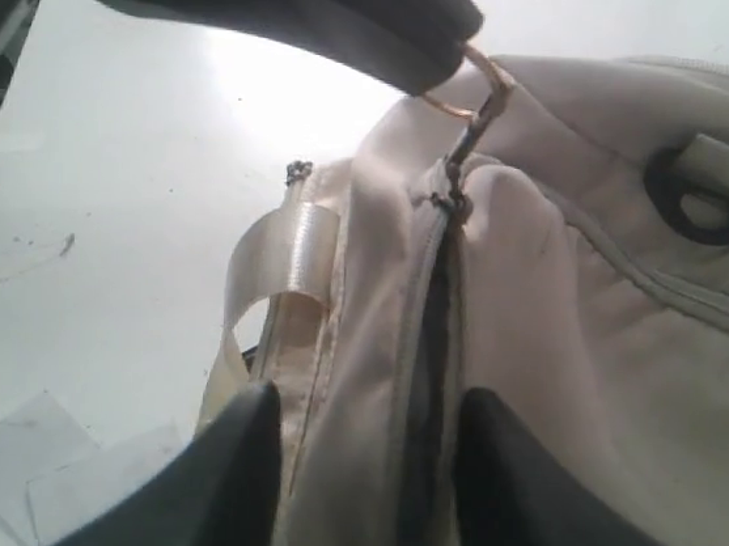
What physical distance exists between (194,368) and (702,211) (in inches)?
9.63

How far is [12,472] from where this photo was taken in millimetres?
296

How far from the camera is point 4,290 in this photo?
0.360 metres

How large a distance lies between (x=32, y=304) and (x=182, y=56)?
0.802 feet

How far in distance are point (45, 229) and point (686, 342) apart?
0.348 meters

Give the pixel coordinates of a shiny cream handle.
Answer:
(274, 270)

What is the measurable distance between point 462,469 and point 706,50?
579 millimetres

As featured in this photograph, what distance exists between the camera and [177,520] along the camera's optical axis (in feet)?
0.240

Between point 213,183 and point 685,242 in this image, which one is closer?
point 685,242

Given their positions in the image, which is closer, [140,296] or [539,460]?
[539,460]

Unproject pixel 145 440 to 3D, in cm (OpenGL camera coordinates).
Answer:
(-10.3, -7.9, -31.0)

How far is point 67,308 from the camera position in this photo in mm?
355

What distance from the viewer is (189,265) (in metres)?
0.379

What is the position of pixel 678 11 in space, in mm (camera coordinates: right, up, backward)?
(296, 247, -606)

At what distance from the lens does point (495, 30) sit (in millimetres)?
561

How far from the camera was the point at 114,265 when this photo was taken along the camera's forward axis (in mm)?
376

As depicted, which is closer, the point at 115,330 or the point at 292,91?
the point at 115,330

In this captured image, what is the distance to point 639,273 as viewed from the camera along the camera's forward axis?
24.7 cm
